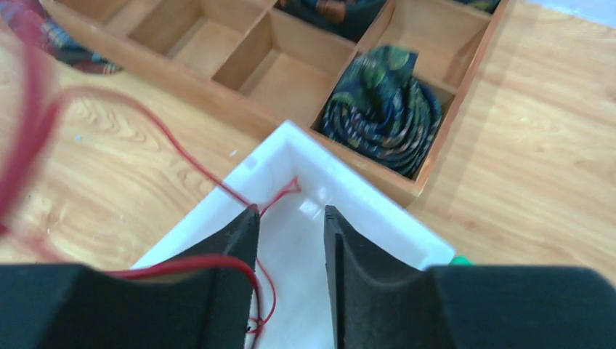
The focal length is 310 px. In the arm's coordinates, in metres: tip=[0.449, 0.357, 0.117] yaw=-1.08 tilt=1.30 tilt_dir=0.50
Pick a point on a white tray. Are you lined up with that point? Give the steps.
White tray: pixel (363, 196)
Spot straight below the gripper: (302, 252)
Gap right in the image ≈ 0.038 m
Gap up in the image ≈ 0.015 m
Image right, in the arm's axes = (cos(yaw), sin(yaw)) = (cos(-1.08), sin(-1.08)) = (0.471, -0.882)
Image up, in the arm's axes = (-sin(yaw), cos(yaw)) = (0.882, 0.471)
Move = gap right × image right + gap up × image up = 0.038 × (0.471, -0.882) + 0.015 × (0.882, 0.471) = (0.031, -0.026) m
Target = tip + move = (0.449, 0.357) + (0.031, -0.026) = (0.480, 0.331) m
Length of the move = √(0.031² + (-0.026)²) = 0.040 m
Lined up (within 0.02 m)? 0.040 ≥ 0.02, so no
